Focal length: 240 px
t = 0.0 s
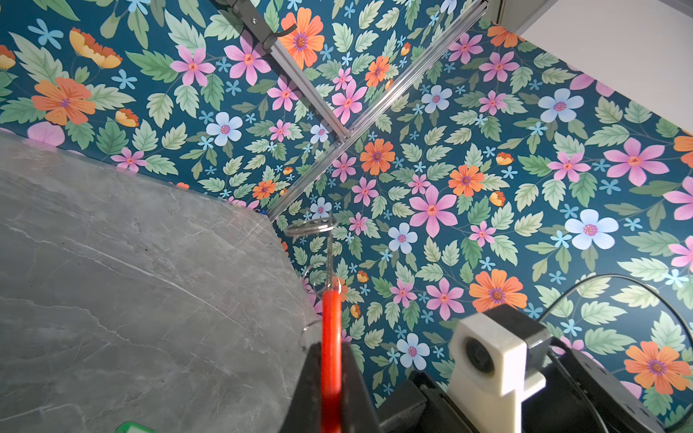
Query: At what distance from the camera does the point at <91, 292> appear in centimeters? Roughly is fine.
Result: roughly 33 centimeters
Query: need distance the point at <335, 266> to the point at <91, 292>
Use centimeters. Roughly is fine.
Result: roughly 60 centimeters
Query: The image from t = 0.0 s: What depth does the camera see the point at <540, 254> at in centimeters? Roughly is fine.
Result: roughly 58 centimeters
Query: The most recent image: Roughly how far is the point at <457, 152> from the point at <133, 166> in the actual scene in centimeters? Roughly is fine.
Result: roughly 83 centimeters
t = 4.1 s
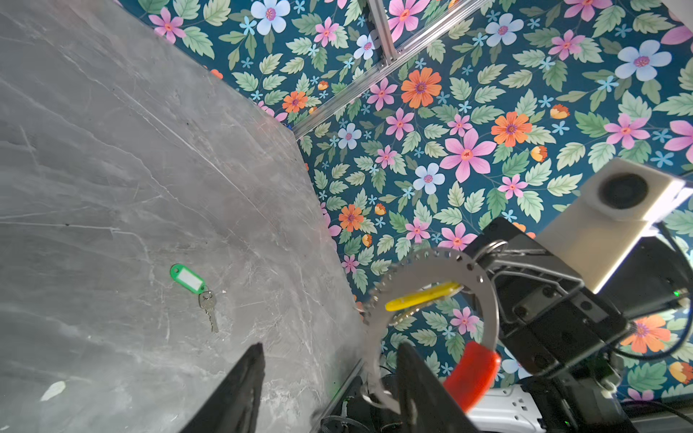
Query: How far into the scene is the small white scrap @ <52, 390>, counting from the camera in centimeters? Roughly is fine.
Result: roughly 18 centimeters
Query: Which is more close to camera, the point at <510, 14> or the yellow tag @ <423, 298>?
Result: the yellow tag @ <423, 298>
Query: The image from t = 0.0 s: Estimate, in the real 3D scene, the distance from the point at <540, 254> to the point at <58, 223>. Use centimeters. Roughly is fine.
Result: roughly 94 centimeters
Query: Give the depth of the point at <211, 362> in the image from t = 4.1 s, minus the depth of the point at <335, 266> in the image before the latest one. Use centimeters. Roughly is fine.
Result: -53 centimeters
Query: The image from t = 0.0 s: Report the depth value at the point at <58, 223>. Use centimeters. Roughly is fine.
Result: roughly 36 centimeters
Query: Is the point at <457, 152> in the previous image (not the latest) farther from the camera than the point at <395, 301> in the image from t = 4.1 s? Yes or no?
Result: yes
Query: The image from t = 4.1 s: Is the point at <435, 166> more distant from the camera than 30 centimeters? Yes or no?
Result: yes
